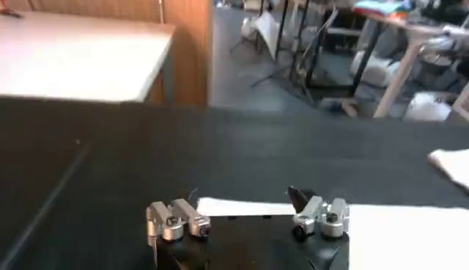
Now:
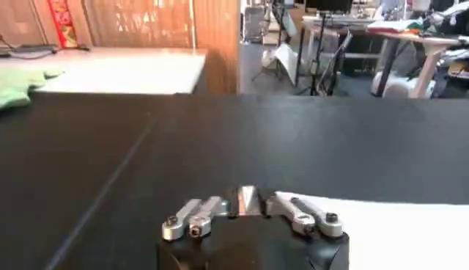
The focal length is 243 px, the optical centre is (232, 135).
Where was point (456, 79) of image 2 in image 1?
[433, 65]
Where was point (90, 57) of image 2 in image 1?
[23, 31]
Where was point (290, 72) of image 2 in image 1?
[270, 46]
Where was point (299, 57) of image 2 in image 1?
[281, 30]
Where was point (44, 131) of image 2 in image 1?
out of view
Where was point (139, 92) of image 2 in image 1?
[76, 94]
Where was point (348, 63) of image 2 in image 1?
[330, 38]
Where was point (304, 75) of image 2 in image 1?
[285, 50]
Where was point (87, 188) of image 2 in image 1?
out of view
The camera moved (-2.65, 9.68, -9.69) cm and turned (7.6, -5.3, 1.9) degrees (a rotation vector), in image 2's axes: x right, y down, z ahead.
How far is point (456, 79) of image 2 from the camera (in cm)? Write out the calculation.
Match in image 1: (433, 65)
Lens distortion: small
With the camera's turn undone = (433, 65) rotated by (-7.6, 5.3, -1.9) degrees = (464, 87)
Shift in x = 464 - 456 = 8 px, too small to triangulate
Depth ~ 270.4 cm
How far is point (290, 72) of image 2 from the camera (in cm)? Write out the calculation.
Match in image 1: (270, 46)
Lens distortion: small
With the camera's turn undone = (270, 46) rotated by (-7.6, 5.3, -1.9) degrees = (289, 78)
Shift in y = 78 - 72 = 6 px, too small to triangulate
Depth ~ 316.0 cm
